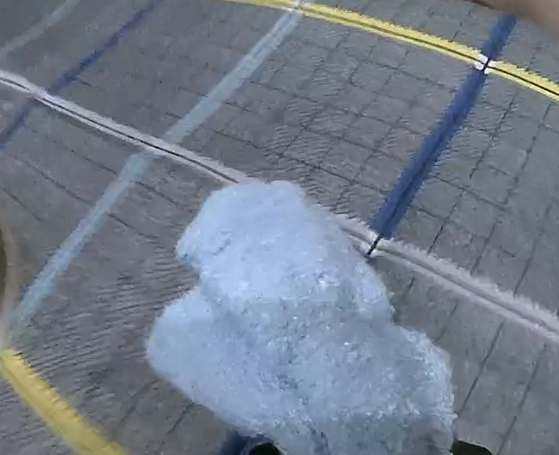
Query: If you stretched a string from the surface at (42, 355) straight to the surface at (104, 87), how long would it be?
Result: 14.9 cm
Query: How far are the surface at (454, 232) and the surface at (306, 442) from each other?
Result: 9.9 cm
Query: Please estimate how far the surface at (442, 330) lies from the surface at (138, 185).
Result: 13.3 cm
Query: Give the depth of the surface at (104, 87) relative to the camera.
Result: 23.9 cm
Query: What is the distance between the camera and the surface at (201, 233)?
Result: 12.3 cm
